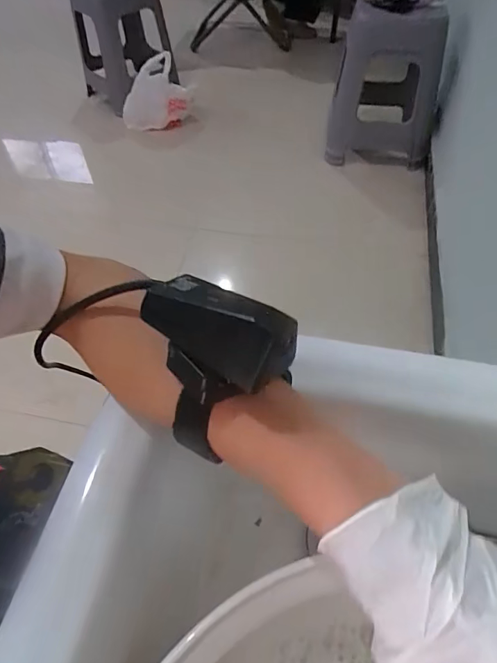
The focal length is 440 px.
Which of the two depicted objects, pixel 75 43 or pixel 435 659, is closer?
pixel 435 659

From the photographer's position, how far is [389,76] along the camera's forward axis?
1.637m

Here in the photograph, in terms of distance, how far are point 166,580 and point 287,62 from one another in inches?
85.69

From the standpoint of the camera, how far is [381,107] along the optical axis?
5.739 feet

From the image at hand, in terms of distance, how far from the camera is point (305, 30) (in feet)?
6.730

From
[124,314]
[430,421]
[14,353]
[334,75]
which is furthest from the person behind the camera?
[334,75]

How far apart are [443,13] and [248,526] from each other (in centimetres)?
164.7

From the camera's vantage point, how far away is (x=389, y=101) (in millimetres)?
1722

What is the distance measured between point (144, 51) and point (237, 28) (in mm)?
535

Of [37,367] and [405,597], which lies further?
[37,367]

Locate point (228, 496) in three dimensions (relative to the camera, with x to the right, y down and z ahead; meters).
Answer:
(-0.016, 0.137, 0.367)

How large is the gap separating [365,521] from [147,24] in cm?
190.4

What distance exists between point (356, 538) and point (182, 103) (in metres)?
1.819

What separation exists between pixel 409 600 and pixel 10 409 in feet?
3.820

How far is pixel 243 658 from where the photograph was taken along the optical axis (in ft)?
0.956

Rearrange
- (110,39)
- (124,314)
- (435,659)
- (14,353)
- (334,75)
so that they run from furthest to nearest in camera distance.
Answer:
1. (334,75)
2. (110,39)
3. (14,353)
4. (124,314)
5. (435,659)

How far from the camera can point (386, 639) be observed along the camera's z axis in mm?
161

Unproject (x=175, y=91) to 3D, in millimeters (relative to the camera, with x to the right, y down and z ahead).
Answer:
(-273, -900, 1651)

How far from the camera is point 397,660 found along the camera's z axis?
157mm

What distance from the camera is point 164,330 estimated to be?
202mm

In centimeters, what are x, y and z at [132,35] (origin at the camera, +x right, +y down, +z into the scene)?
(-45.1, -114.9, 170.0)

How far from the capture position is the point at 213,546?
13.57 inches

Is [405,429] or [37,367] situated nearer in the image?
[405,429]
